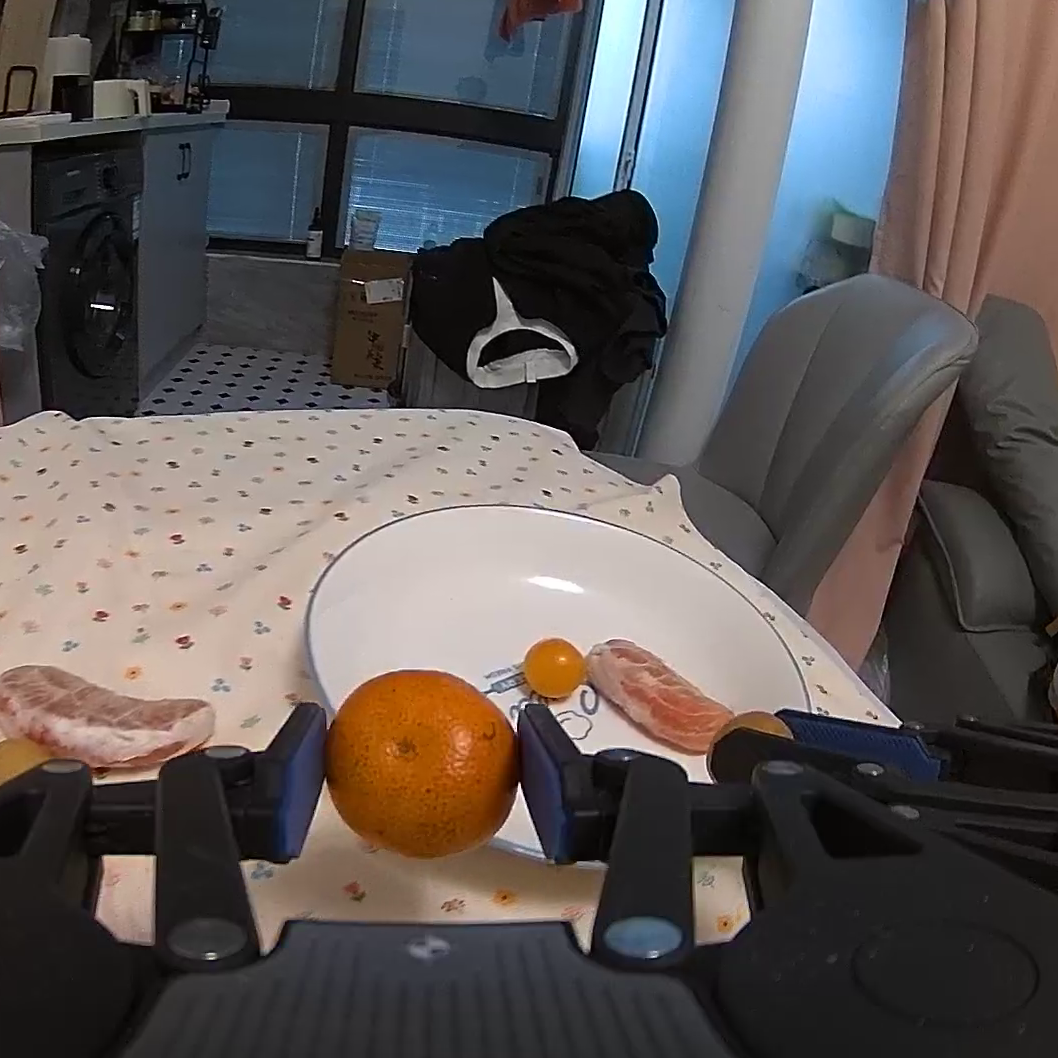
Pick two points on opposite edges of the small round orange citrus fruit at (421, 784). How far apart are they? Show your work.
Actual span ≈ 3.8 cm
Edges: (421, 670), (421, 857)
Span in pixels = 857 − 670 = 187 px
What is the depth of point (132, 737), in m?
0.239
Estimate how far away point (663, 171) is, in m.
1.490
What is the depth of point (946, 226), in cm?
84.4
